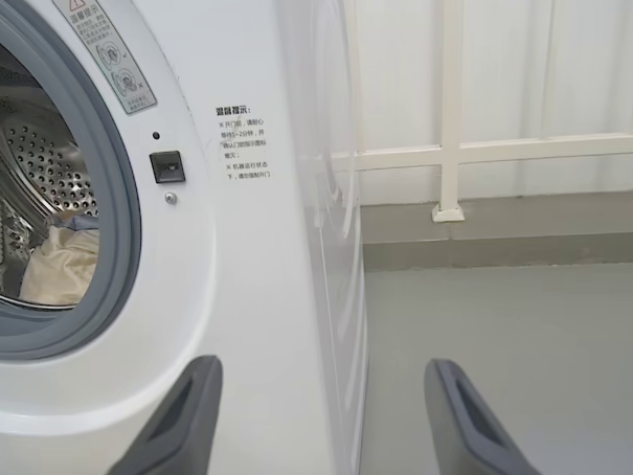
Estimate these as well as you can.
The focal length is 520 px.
<question>Going by depth from the camera, is the spot at (397, 143) the nearer one relative to the spot at (208, 171)?</question>
<answer>No.</answer>
<question>Tell me the distance from the camera to the spot at (325, 365). Give it in millimetres. Use a full sentence.</question>
<answer>The depth of the spot at (325, 365) is 401 millimeters.</answer>
<question>So how far away from us is the spot at (528, 25) in this picture, in millimetres? Use a full sentence.</question>
<answer>In camera coordinates, the spot at (528, 25) has a depth of 1054 millimeters.</answer>
<question>For this image, is the camera closer to the spot at (303, 154) or not, when compared with the spot at (610, 97)?</question>
<answer>Yes.</answer>
<question>How far does the spot at (385, 216) lie from the point of view of this shot, in millimetres? Use a full sentence.</question>
<answer>The camera sees the spot at (385, 216) at a depth of 1182 millimeters.</answer>
